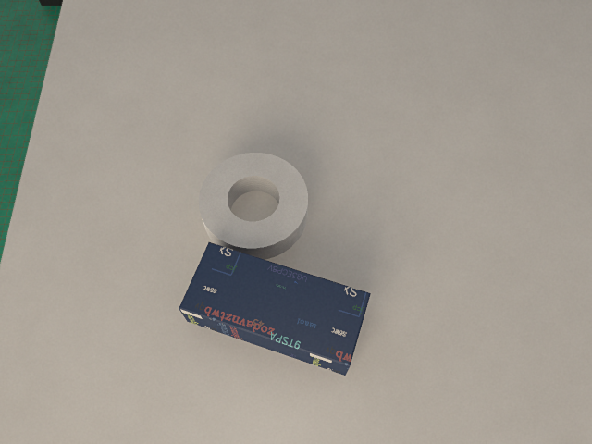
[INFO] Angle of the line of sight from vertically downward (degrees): 26°
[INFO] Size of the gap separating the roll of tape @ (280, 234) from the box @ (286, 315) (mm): 5 millimeters
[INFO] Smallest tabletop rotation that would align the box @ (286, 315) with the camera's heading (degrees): 72°
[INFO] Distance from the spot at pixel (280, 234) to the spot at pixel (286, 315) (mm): 52 millimeters
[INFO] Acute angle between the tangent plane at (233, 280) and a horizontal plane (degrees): 0°
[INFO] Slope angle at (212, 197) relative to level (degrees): 0°
